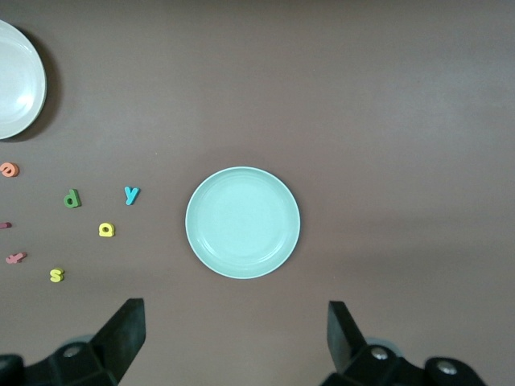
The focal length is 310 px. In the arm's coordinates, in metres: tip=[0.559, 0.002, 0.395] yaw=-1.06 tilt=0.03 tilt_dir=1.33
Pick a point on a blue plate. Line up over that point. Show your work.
Blue plate: at (242, 213)
Spot straight below the gripper: (256, 207)
Offset right in the image ≈ -0.025 m
Offset up in the image ≈ -0.011 m
Image right, in the arm's axes = (cos(yaw), sin(yaw)) = (cos(-1.06), sin(-1.06)) = (0.489, -0.872)
Image up, in the arm's axes = (-sin(yaw), cos(yaw)) = (0.872, 0.489)
Move = offset right · image right + offset up · image up = -0.025 · (0.489, -0.872) + (-0.011) · (0.872, 0.489) = (-0.022, 0.016) m
New position = tip + move = (0.559, 0.002) + (-0.022, 0.016) = (0.537, 0.018) m
Length of the move = √((-0.022)² + 0.016²) = 0.027 m
Already lined up (within 0.02 m)? 0.027 ≥ 0.02, so no
